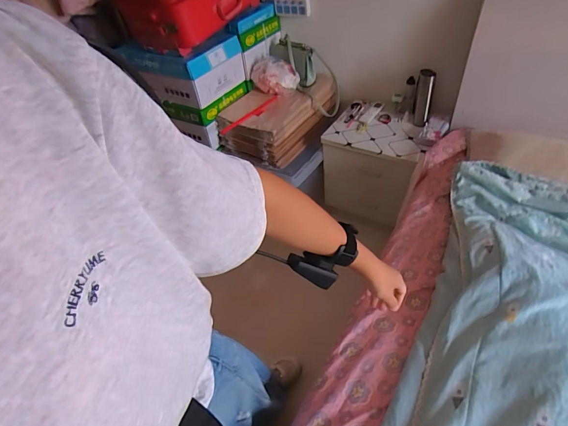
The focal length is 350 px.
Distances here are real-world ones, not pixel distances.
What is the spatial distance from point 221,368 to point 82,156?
1.610 ft

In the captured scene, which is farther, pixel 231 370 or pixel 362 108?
pixel 362 108

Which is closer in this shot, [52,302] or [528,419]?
[52,302]

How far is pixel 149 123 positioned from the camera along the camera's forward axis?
8.35 inches

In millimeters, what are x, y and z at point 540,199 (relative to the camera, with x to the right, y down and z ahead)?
(748, -39, 1003)

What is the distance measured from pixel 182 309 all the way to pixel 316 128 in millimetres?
1496

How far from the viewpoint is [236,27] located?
5.096 ft

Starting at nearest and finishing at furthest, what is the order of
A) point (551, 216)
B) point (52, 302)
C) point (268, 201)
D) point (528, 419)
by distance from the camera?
point (52, 302), point (268, 201), point (528, 419), point (551, 216)

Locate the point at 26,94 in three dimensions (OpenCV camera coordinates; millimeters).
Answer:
(-118, -54, 167)

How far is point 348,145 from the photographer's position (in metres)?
1.49

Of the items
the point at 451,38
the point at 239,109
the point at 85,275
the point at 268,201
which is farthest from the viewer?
the point at 239,109

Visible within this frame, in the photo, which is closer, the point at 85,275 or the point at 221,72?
the point at 85,275

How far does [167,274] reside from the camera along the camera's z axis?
0.26 meters

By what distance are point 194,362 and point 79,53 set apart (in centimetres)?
26.2

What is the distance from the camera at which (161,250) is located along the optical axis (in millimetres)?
240

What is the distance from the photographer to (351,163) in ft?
5.08

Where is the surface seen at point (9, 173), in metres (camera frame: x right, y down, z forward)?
(-0.120, -0.017, 0.161)

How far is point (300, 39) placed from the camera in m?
1.73

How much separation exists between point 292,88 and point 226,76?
0.30 m

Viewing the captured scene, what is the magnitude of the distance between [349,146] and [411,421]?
105.7 centimetres

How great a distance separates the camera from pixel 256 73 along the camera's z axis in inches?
65.09

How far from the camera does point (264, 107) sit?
1588 millimetres

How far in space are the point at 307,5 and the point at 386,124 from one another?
637 millimetres
